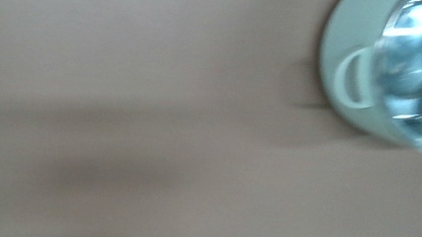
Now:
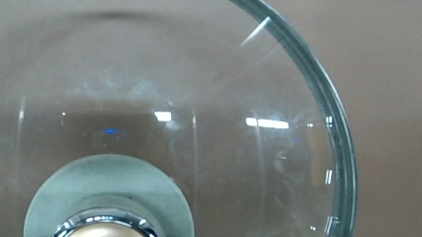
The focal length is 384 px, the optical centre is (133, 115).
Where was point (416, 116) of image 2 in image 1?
[226, 2]
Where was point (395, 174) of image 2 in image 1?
[215, 33]
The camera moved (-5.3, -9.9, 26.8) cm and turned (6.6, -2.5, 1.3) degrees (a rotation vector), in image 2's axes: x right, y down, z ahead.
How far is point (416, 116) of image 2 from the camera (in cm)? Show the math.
Match in image 1: (226, 2)
Lens distortion: small
Corrected for the turn = (226, 2) rotated by (-6.6, 2.5, -1.3) degrees = (239, 45)
Shift in x = 239 - 416 = -177 px
Pixels from centre = 239 - 133 = 106 px
Depth = (focal length * move right - pixels from centre * move ahead) / shift = (384 * (-5.3) - 106 * 26.8) / (-177) = (-2035.2 - 2840.8) / (-177) = -4876 / (-177) = 27.5 cm
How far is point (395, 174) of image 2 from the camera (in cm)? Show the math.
Match in image 1: (215, 33)
Lens distortion: small
Corrected for the turn = (215, 33) rotated by (-6.6, 2.5, -1.3) degrees = (230, 76)
Shift in x = 230 - 395 = -165 px
Pixels from centre = 230 - 133 = 97 px
Depth = (focal length * move right - pixels from centre * move ahead) / shift = (384 * (-5.3) - 97 * 26.8) / (-165) = (-2035.2 - 2599.6) / (-165) = -4634.8 / (-165) = 28.1 cm
